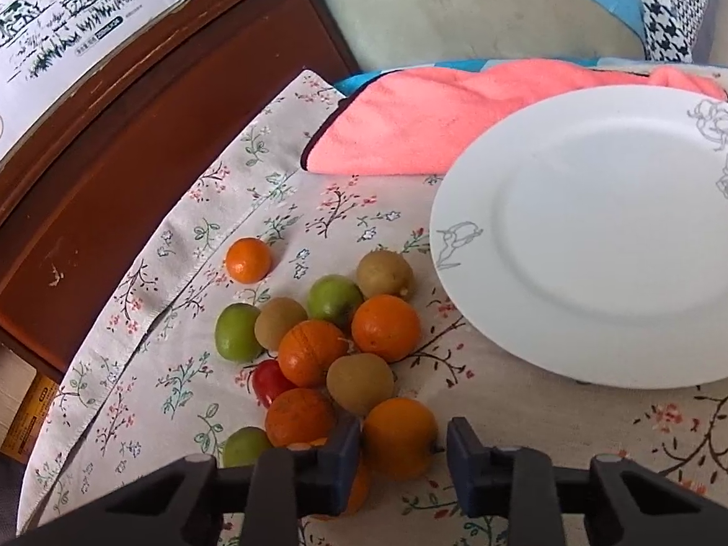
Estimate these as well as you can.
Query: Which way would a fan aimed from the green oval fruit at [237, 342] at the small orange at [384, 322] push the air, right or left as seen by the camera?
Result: right
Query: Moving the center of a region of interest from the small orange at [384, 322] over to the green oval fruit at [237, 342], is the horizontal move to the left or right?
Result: left
